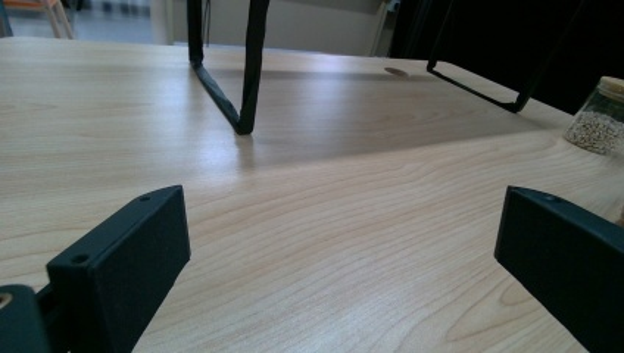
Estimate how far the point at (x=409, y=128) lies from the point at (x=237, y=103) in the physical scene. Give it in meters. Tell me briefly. The point at (x=409, y=128) lies at a distance from the point at (x=237, y=103) of about 0.198 m.
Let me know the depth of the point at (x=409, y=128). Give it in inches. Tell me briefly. In camera coordinates, the point at (x=409, y=128) has a depth of 14.7 in.
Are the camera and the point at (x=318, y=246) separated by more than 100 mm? Yes
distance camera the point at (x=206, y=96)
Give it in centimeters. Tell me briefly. The range from the camera to the point at (x=206, y=96) is 34.5 cm.
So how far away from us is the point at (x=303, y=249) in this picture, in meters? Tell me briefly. The estimated depth of the point at (x=303, y=249) from the camera is 0.193 m.
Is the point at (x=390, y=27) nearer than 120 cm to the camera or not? No
